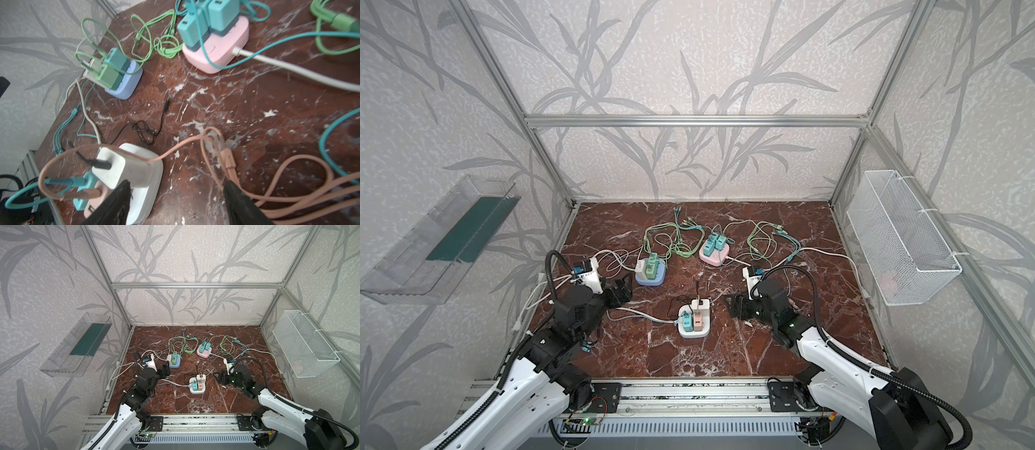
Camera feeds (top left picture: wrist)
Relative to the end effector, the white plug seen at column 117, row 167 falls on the left.
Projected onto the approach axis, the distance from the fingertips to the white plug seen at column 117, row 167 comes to 41 millimetres.
